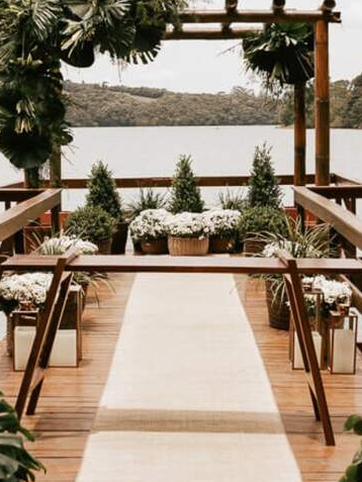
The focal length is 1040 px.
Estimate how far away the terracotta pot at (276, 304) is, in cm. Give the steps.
Edge pixels: (274, 279), (281, 331)
Actual size ≈ 39.5 cm
Apparent size = √((281 − 274)² + (331 − 279)²) = 52 px
Distance from the camera = focal length × actual size ÷ apparent size = 1040 × 39.5 ÷ 52 = 790.0 cm
